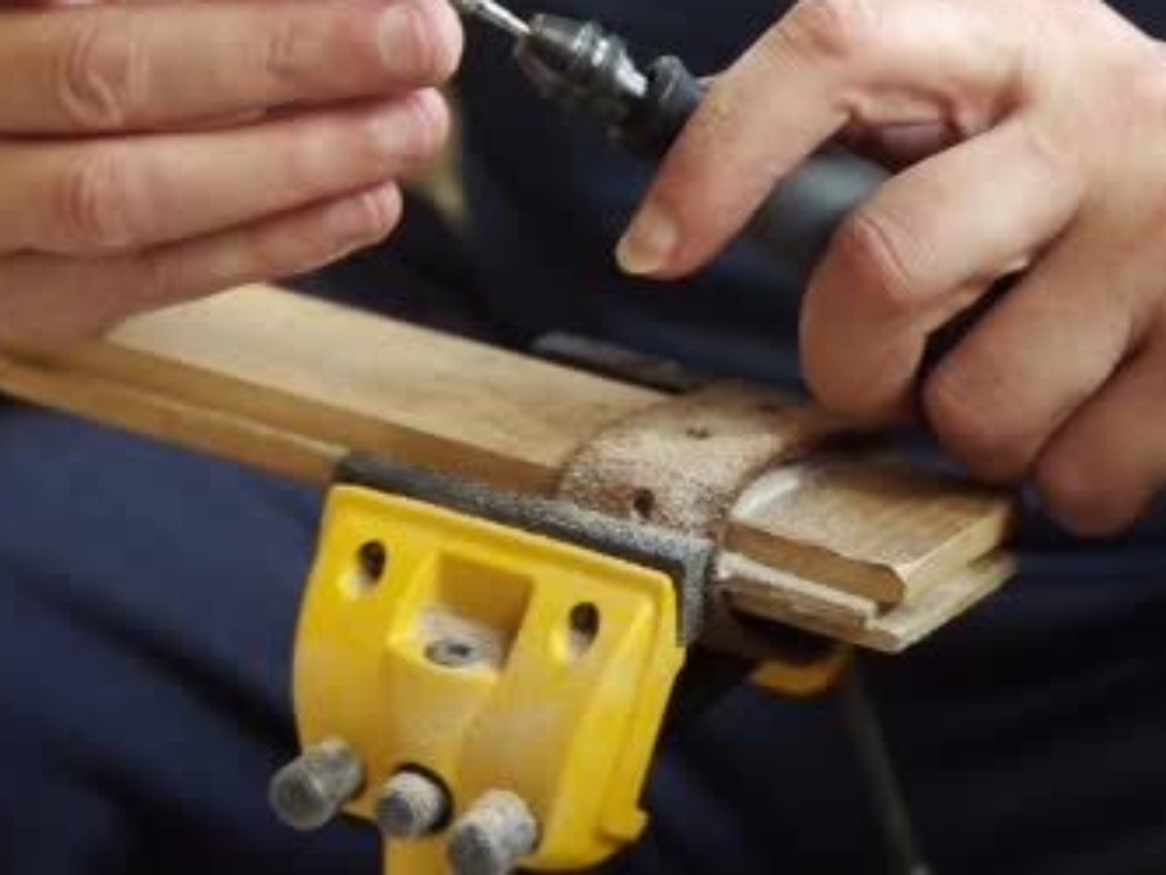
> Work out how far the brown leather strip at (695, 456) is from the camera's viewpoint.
59.0 centimetres
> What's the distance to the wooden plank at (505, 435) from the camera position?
60.7 centimetres
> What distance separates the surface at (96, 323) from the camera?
63.8 centimetres
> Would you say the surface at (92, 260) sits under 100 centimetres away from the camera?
yes
